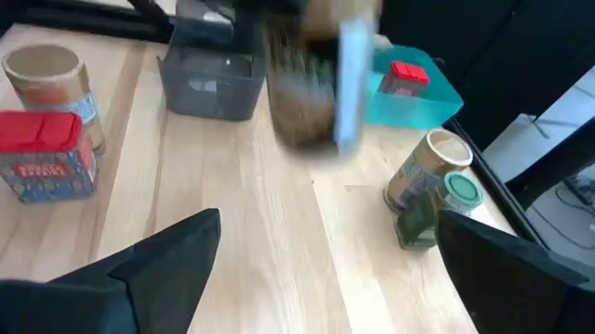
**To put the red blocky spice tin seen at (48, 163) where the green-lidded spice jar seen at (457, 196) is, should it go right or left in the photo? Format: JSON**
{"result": "right"}

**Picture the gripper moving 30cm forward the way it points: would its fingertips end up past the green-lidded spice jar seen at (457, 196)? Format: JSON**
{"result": true}

